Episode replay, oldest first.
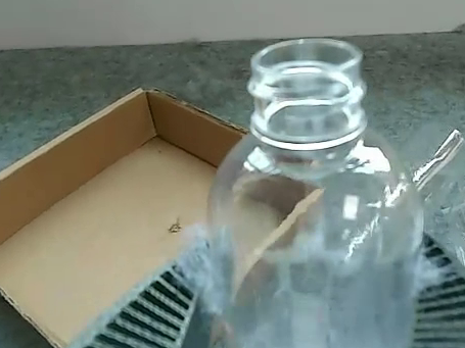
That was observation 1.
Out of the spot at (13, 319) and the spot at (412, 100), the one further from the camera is the spot at (412, 100).
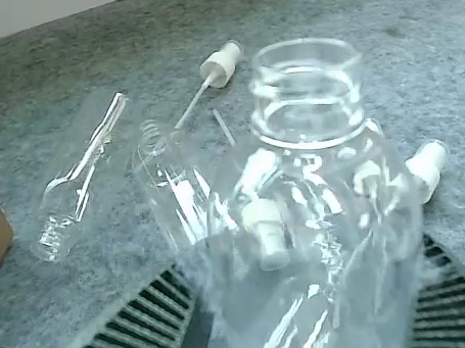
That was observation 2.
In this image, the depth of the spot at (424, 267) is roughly 10.7 cm.
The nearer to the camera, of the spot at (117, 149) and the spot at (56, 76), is the spot at (117, 149).
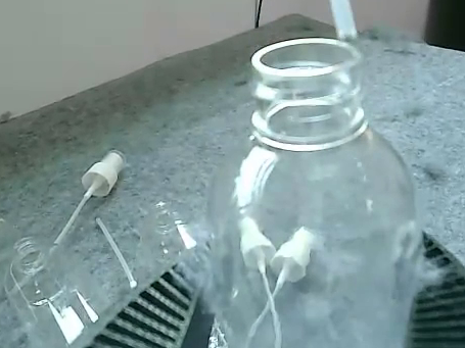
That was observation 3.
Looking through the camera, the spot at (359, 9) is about 89.9 cm away.
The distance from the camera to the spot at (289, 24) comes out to 70.4 cm.
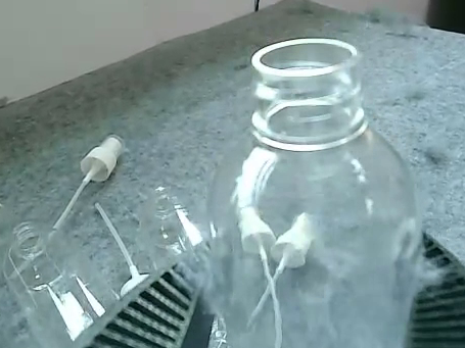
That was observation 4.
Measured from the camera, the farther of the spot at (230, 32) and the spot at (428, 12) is the spot at (428, 12).
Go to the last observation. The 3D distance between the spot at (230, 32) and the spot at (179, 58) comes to 10.7 cm.
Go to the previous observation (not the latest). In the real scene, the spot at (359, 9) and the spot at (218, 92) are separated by 52.1 cm, point to point.
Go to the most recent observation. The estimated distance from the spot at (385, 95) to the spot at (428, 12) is 85.2 cm.
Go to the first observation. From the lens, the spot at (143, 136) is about 34.1 cm away.
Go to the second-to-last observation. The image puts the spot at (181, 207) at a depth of 34.7 cm.
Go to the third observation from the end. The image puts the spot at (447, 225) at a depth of 25.4 cm.
